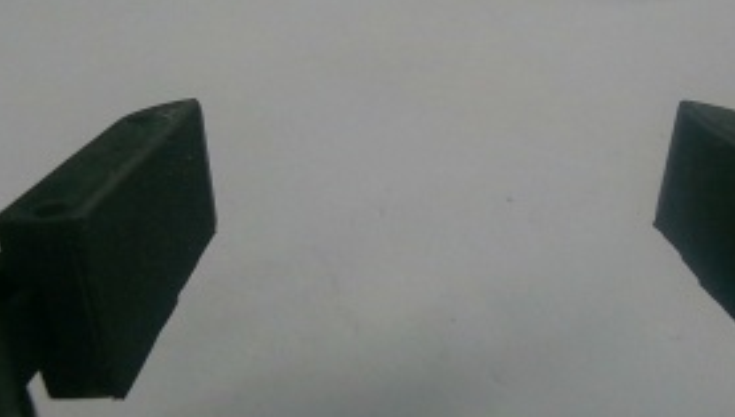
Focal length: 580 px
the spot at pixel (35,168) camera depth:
19.0 centimeters
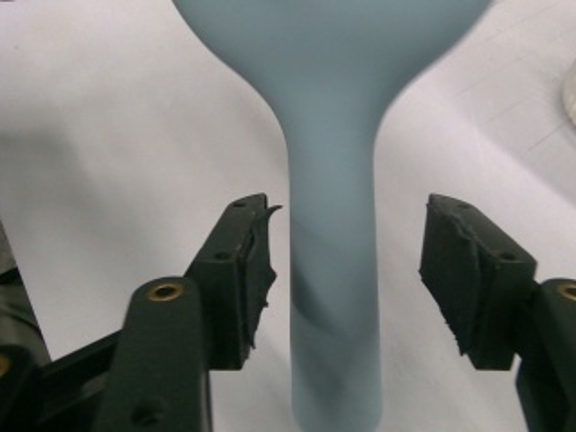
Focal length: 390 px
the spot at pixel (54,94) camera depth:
27.6 centimeters
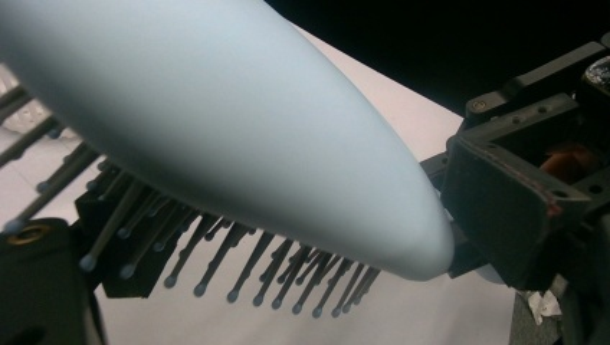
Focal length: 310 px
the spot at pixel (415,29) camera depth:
62.2 centimeters
